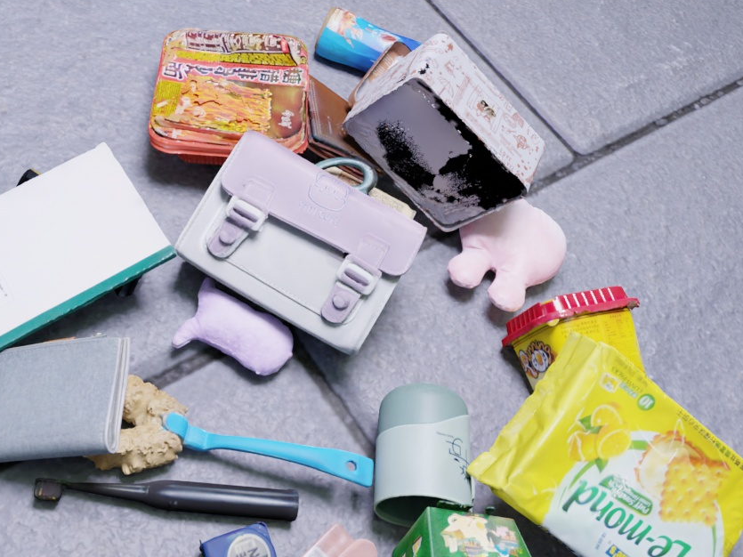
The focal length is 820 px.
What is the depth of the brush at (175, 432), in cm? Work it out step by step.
Edge pixels: (125, 397), (372, 485)
Real span parallel to the image plane ≈ 22.1 cm
Span in pixels = √((372 - 125)² + (485 - 397)²) = 262 px
Distance from the camera = focal length × real span / span in pixels = 820 × 22.1 / 262 = 69.2 cm
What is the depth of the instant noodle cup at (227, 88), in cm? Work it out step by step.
Edge pixels: (151, 102), (308, 102)
Real span parallel to the image plane ≈ 17.0 cm
Span in pixels = 308 - 151 = 157 px
Distance from the camera = focal length × real span / span in pixels = 820 × 17.0 / 157 = 88.8 cm
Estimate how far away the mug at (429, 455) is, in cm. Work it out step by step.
Edge pixels: (410, 384), (410, 526)
Real span parallel to the image plane ≈ 12.6 cm
Span in pixels = 526 - 384 = 142 px
Distance from the camera = focal length × real span / span in pixels = 820 × 12.6 / 142 = 72.8 cm
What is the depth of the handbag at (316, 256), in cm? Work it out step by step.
Edge pixels: (208, 187), (391, 294)
Real span parallel to the image plane ≈ 20.1 cm
Span in pixels = √((391 - 208)² + (294 - 187)²) = 212 px
Distance from the camera = focal length × real span / span in pixels = 820 × 20.1 / 212 = 77.7 cm
